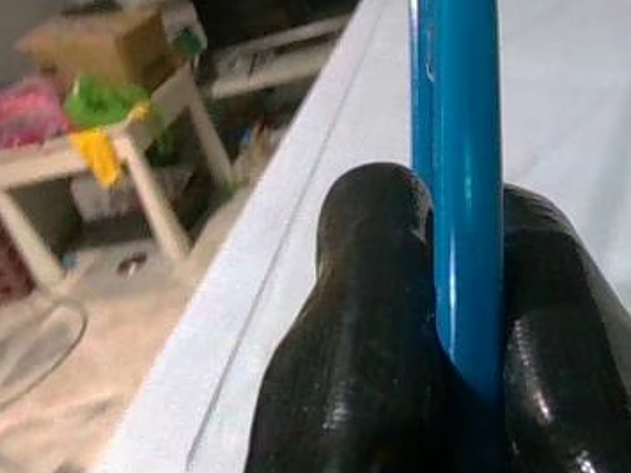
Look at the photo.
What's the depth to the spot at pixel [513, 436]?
6.2 centimetres
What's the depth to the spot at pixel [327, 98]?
37.9 centimetres
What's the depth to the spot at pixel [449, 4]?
6.8 centimetres
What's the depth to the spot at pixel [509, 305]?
6.6 centimetres
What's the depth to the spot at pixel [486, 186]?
6.5 centimetres
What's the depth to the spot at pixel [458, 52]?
6.7 centimetres
